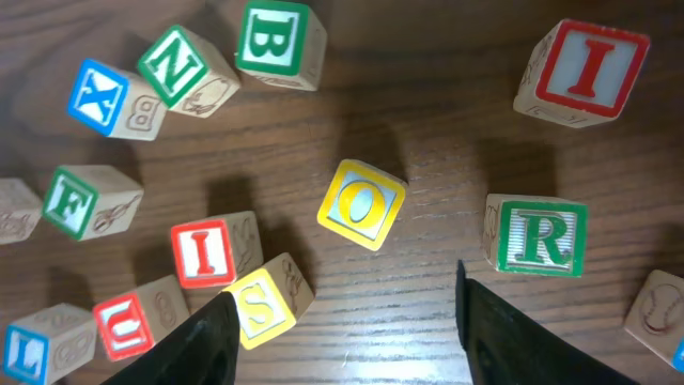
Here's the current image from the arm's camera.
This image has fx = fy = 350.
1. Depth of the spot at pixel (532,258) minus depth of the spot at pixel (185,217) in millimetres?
-67
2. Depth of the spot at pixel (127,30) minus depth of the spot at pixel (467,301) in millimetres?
105
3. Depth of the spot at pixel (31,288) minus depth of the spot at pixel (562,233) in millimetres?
99
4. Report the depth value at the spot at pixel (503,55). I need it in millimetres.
155
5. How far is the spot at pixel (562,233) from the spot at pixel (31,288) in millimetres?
305
